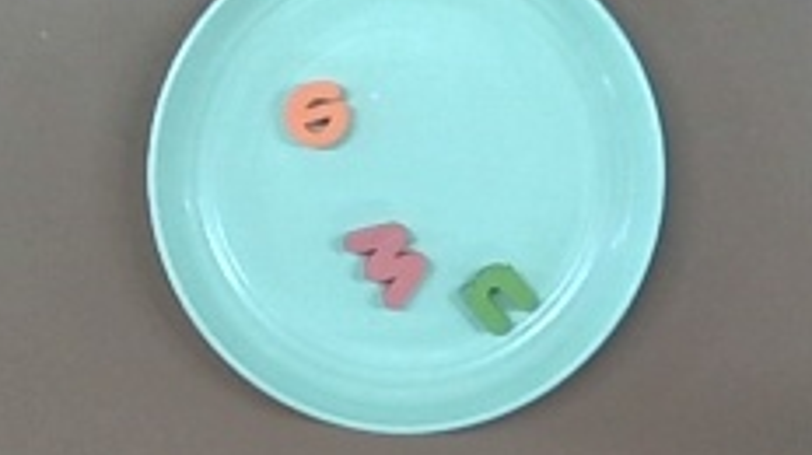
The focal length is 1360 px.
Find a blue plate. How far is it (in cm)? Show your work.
Location: (505, 134)
Endpoints: (148, 175), (663, 175)
Apparent size = 663 - 148 = 515 px
Real size ≈ 19.8 cm
Distance from the camera = focal length × real size / apparent size = 1360 × 19.8 / 515 = 52.3 cm
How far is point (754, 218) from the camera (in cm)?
54.8
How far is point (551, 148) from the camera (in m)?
0.536
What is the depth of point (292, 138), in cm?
53.4
